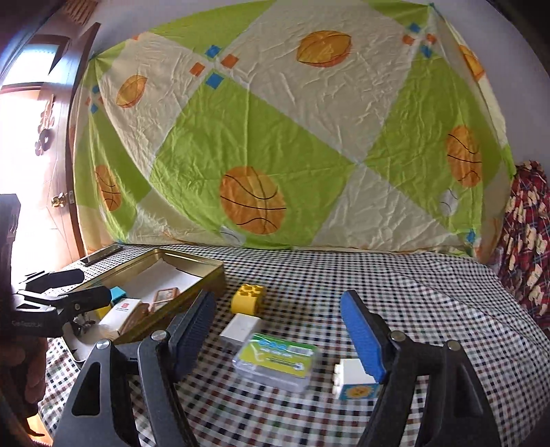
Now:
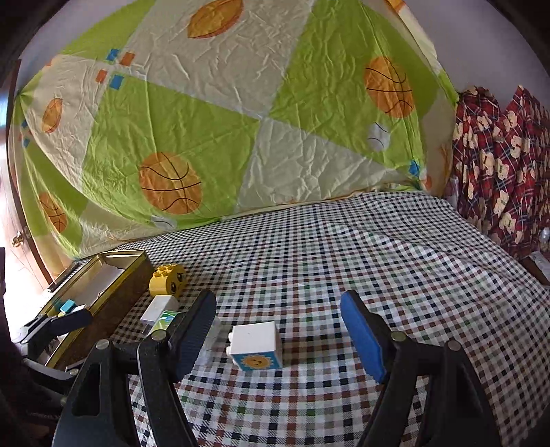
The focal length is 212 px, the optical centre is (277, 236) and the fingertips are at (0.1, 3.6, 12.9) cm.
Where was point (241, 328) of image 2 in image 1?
[347, 362]
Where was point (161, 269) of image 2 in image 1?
[246, 288]
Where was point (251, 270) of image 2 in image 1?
[335, 307]
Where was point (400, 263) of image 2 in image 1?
[458, 321]
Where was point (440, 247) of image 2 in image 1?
[487, 311]
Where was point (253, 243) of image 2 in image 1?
[331, 281]
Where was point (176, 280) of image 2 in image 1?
[260, 302]
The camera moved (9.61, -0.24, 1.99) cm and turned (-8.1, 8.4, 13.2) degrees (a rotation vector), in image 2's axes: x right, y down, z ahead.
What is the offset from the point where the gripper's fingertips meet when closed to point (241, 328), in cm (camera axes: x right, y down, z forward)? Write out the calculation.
Match in image 1: (347, 362)
Lens distortion: too large to triangulate
Depth ≈ 16.9 cm
Right of the camera ≈ -3.1 cm
Down from the camera ≈ 8.0 cm
From the fingertips = (right, down, depth) - fingertips = (-3.1, 8.0, 16.9) - (0.1, 3.6, 12.9) = (-3.2, 4.4, 4.0) cm
Between the fingers? no
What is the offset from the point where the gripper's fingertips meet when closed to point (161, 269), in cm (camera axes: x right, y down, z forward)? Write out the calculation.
Match in image 1: (246, 288)
Lens distortion: too large to triangulate
Depth ≈ 27.2 cm
Right of the camera ≈ -17.0 cm
Down from the camera ≈ 4.8 cm
From the fingertips = (right, down, depth) - fingertips = (-17.0, 4.8, 27.2) - (0.1, 3.6, 12.9) = (-17.1, 1.2, 14.3) cm
Between the fingers? no
